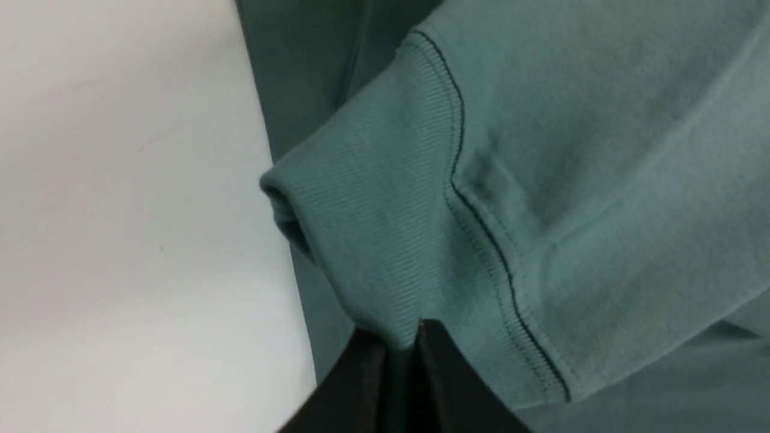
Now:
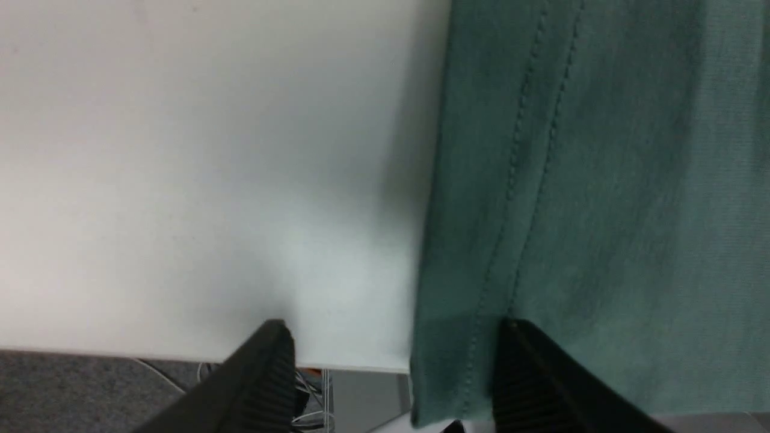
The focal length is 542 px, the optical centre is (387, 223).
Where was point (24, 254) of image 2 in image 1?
out of view
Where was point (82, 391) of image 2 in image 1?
out of view
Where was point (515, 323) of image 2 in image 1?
on the gripper
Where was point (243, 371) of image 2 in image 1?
on the gripper
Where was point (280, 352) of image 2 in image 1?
on the gripper
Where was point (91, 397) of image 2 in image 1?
out of view
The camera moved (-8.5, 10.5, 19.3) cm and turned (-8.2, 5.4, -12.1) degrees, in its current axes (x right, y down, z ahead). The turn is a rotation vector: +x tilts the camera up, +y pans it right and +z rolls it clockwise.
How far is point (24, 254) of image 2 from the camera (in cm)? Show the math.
Match in image 1: out of view, so can't triangulate
Depth ≈ 10.9 cm
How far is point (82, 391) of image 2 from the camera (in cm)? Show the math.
Match in image 1: out of view, so can't triangulate
Depth ≈ 117.3 cm
